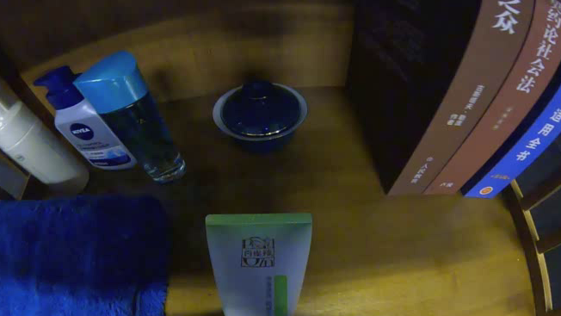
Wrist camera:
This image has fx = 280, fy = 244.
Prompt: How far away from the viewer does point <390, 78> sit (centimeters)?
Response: 19.8 cm

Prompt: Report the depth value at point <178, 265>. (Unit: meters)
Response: 0.186 m

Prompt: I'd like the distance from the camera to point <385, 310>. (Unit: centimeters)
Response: 16.1 cm

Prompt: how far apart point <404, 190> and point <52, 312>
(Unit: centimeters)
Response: 27.8 cm

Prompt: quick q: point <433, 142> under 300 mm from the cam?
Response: yes

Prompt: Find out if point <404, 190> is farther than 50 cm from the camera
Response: no

